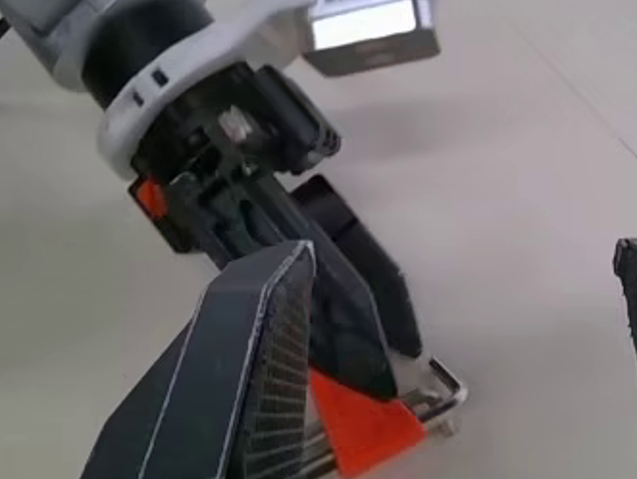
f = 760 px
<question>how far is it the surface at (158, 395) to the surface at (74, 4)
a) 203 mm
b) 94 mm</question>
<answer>a</answer>
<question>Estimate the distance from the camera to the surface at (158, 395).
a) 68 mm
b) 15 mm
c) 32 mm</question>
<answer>a</answer>
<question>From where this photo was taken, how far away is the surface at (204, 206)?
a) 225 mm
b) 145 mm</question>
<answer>a</answer>
